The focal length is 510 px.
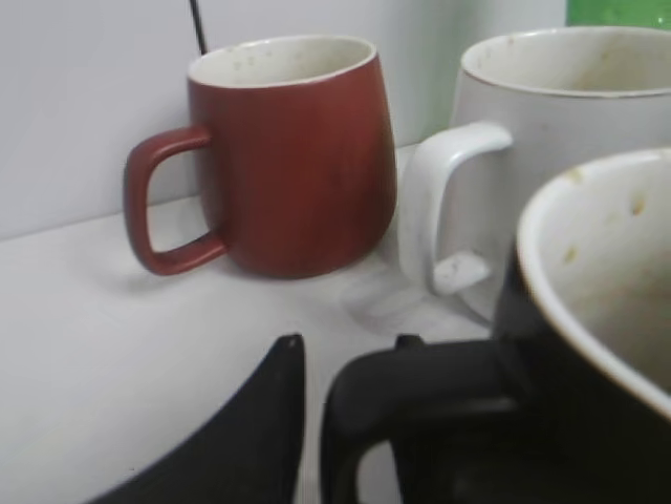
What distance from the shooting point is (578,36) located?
198 millimetres

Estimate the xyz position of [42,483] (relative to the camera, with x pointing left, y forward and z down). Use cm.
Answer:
(8.2, 14.6, 7.0)

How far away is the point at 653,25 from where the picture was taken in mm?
208

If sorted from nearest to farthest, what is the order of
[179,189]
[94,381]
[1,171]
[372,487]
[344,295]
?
1. [372,487]
2. [94,381]
3. [344,295]
4. [1,171]
5. [179,189]

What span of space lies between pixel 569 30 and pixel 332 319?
14.2 centimetres

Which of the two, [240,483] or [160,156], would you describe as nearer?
[240,483]

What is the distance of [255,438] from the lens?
0.248 feet

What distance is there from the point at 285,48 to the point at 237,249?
0.10 m

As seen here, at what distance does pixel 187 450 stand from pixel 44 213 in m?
0.25

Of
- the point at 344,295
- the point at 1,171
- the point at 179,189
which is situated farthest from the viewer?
the point at 179,189

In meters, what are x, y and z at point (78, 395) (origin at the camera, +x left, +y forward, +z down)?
(0.085, 0.173, 0.053)

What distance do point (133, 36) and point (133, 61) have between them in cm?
1.2

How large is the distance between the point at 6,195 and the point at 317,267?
0.17 meters

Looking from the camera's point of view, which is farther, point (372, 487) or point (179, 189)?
point (179, 189)

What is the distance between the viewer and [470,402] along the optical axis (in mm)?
69

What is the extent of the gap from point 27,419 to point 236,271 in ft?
0.30

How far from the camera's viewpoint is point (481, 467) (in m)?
0.07

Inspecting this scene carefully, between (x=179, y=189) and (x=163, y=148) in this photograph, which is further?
(x=179, y=189)

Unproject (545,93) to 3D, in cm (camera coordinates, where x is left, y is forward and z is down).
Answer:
(-5.8, 14.3, -3.8)

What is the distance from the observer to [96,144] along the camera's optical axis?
0.882 ft

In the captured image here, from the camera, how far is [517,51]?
199mm

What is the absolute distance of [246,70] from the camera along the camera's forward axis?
23.8cm

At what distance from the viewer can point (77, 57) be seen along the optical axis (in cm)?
24.8
